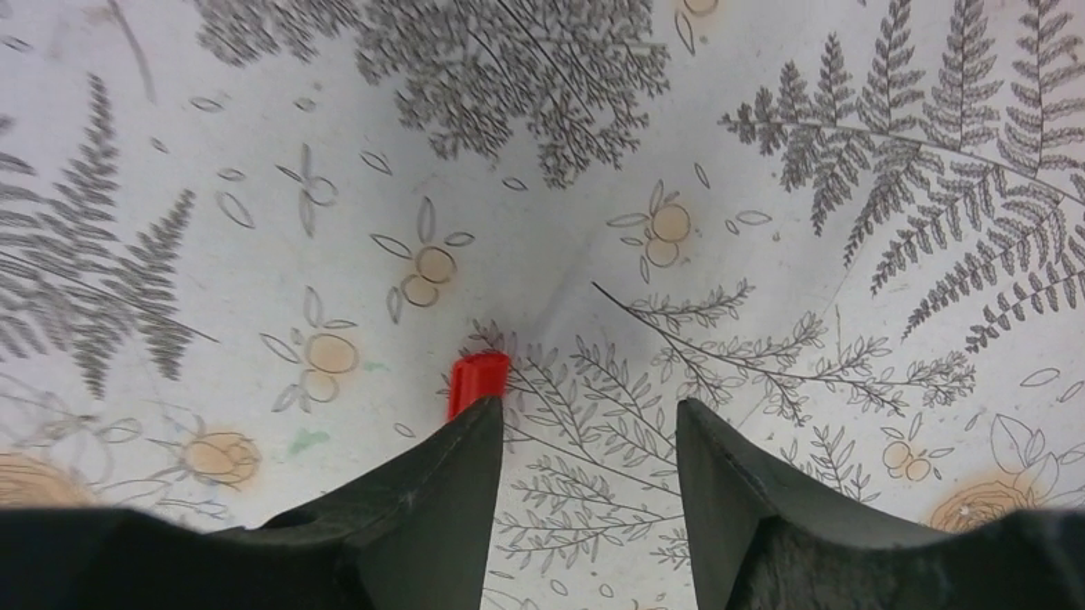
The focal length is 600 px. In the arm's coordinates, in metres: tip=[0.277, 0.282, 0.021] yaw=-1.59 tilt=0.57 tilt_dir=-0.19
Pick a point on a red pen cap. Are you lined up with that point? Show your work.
Red pen cap: pixel (481, 370)
Where the gripper would land: (581, 381)
Offset right in the picture ≈ -0.027 m
Offset up in the picture ≈ 0.006 m
Picture right, in the arm's axes = (cos(yaw), sin(yaw)) = (cos(-1.59), sin(-1.59)) = (-0.019, -1.000)
Picture up, in the arm's axes = (-sin(yaw), cos(yaw)) = (1.000, -0.019)
Move = offset right × picture right + offset up × picture up = -0.027 × (-0.019, -1.000) + 0.006 × (1.000, -0.019) = (0.007, 0.027) m
Target = tip + move = (0.277, 0.282) + (0.007, 0.027) = (0.284, 0.309) m
Distance to move = √(0.007² + 0.027²) = 0.028 m
Lined up (within 0.02 m)? 0.028 ≥ 0.02, so no
